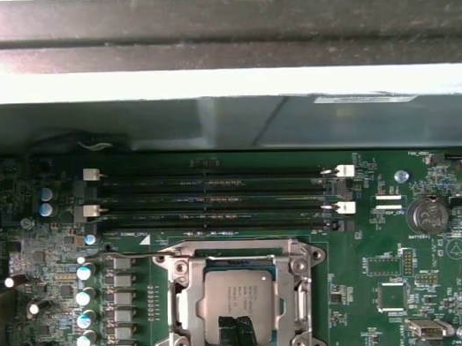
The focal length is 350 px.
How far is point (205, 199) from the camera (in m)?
0.210
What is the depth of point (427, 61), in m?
0.063
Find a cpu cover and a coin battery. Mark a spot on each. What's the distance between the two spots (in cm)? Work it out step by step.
Cpu cover: pixel (183, 281), depth ≈ 20.8 cm
Coin battery: pixel (425, 214), depth ≈ 20.4 cm
Gap in the image plane ≈ 14.8 cm
Depth gap = 20.8 − 20.4 = 0.4 cm
Total distance = √(gap in the image plane² + depth gap²) = √(14.8² + 0.4²) = 14.8 cm
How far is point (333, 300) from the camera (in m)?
0.209
